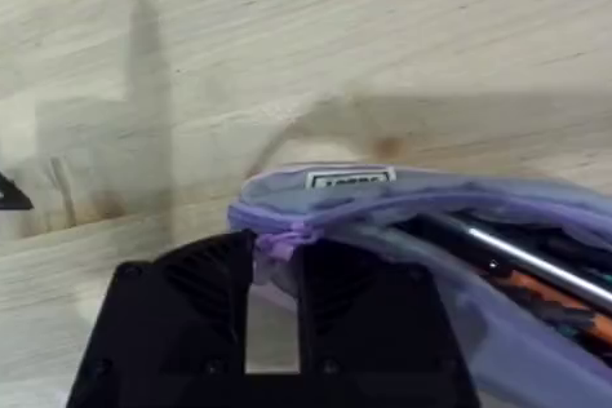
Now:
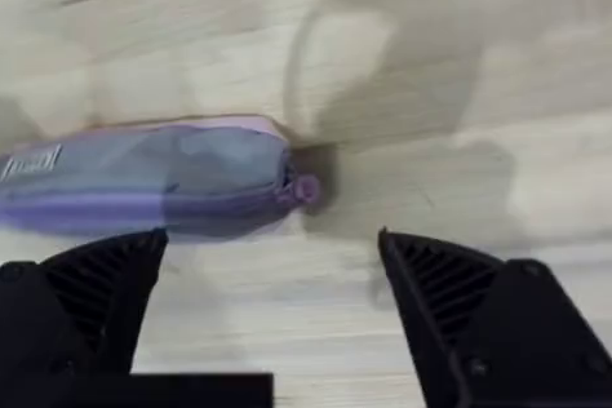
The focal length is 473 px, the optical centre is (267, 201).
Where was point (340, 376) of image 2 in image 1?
out of view
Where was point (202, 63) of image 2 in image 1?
[560, 55]
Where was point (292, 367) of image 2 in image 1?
out of view
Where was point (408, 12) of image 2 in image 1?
out of view
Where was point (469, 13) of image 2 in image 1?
out of view
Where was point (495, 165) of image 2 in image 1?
out of view
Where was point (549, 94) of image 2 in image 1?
out of view
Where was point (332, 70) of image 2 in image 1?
out of view
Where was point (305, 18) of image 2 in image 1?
out of view
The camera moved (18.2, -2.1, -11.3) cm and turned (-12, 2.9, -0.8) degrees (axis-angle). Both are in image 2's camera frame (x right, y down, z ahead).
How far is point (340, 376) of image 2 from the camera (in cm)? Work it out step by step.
Match in image 1: out of view, so can't triangulate
Estimated depth ~ 38.2 cm
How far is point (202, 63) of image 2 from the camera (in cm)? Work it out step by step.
Match in image 1: (560, 55)
Lens distortion: small
Without the rotation = (560, 55) rotated by (12, -2.9, 0.8) degrees = (555, -52)
Shift in x = 555 - 202 = 353 px
Pixels from centre = 555 - 267 = 288 px
Depth = (focal length * move right - pixels from centre * move ahead) / shift = (473 * 18.2 - 288 * (-11.3)) / 353 = (8608.6 - (-3254.4)) / 353 = 11863 / 353 = 33.6 cm
